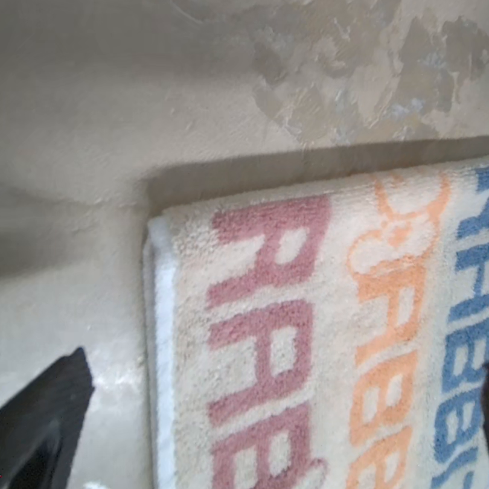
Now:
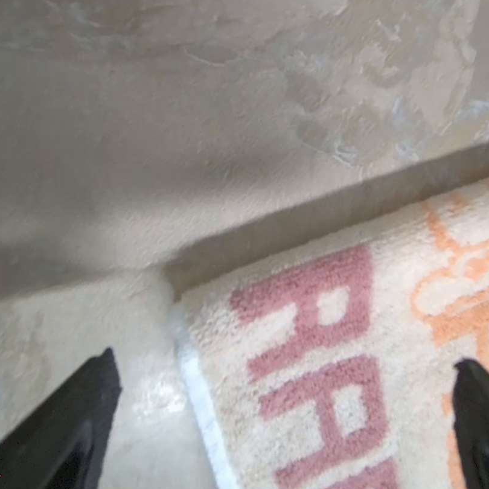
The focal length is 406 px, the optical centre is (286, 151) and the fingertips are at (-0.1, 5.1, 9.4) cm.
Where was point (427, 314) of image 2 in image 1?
[356, 271]
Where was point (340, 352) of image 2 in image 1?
[285, 293]
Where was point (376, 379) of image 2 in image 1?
[309, 324]
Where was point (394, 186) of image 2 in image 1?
[329, 165]
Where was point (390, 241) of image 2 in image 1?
[346, 197]
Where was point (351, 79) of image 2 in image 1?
[307, 63]
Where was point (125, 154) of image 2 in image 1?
[95, 85]
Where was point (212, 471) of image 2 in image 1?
[156, 393]
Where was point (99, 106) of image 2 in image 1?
[77, 31]
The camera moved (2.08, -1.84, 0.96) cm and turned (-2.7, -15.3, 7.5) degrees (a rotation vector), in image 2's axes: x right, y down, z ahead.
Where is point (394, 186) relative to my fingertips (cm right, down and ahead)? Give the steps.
Same point in image 1: (329, 165)
Lens distortion: small
Without the rotation = (329, 165) rotated by (2.7, 15.3, -7.5) degrees = (445, 133)
Parallax in y = 133 - 186 = -53 px
Pixels from centre = 133 - 151 = -18 px
Depth = (focal length * move down - pixels from centre * move ahead) / parallax = (406 * (-1.84) - (-18) * 0.96) / (-53) = (-747.04 - (-17.28)) / (-53) = -729.76 / (-53) = 13.8 cm
Right of the camera = (x - centre x) * depth / focal length = (394 - 286) * 13.8 / 406 = 3.7 cm
Down from the camera = (y - centre y) * depth / focal length = (186 - 151) * 13.8 / 406 = 1.2 cm
Offset = (right, down, depth) - fingertips = (3.7, 1.2, 13.8) - (-0.1, 5.1, 9.4) = (3.8, -3.9, 4.4) cm
Is that point where the fingertips would close? no
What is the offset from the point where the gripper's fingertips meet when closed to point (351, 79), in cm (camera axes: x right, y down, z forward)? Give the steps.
Same point in image 1: (307, 63)
Lens distortion: small
Without the rotation = (307, 63) rotated by (2.7, 15.3, -7.5) degrees = (407, 28)
Parallax in x = 407 - 351 = 56 px
Pixels from centre = 407 - 286 = 121 px
Depth = (focal length * move right - pixels from centre * move ahead) / parallax = (406 * 2.08 - 121 * 0.96) / 56 = (844.48 - 116.16) / 56 = 728.32 / 56 = 13.0 cm
Right of the camera = (x - centre x) * depth / focal length = (351 - 286) * 13.0 / 406 = 2.1 cm
Down from the camera = (y - centre y) * depth / focal length = (79 - 151) * 13.0 / 406 = -2.3 cm
Offset = (right, down, depth) - fingertips = (2.1, -2.3, 13.0) - (-0.1, 5.1, 9.4) = (2.2, -7.4, 3.6) cm
Is that point where the fingertips would close? no
